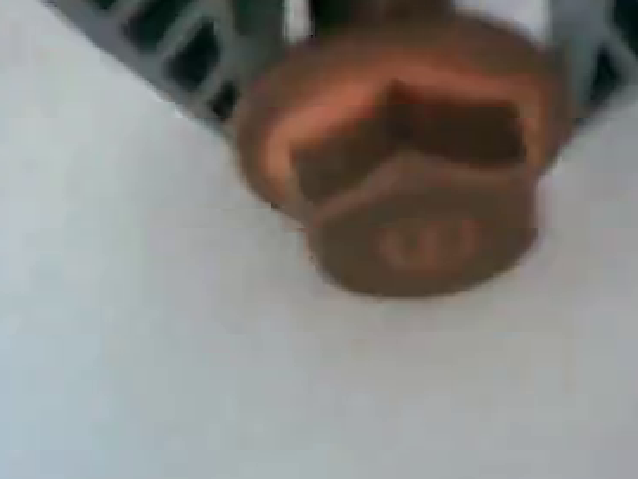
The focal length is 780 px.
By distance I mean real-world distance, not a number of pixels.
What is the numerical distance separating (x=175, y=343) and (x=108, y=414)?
19 mm

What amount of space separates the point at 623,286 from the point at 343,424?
51mm

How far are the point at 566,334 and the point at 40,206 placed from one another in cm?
8.6

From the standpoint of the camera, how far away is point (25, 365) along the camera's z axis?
12.8cm

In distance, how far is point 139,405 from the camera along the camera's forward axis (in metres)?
0.132

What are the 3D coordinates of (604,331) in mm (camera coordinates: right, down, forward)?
(47, 15, 132)

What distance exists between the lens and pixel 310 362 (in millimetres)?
131

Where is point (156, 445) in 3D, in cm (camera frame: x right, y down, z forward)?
(-2.9, 3.6, 13.6)

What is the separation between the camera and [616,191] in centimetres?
12.2

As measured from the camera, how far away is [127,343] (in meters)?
0.128

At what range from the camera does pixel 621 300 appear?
13.0 centimetres

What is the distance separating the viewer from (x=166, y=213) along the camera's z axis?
0.391 feet

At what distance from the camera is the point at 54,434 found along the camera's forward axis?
0.134 metres

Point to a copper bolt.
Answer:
(398,154)
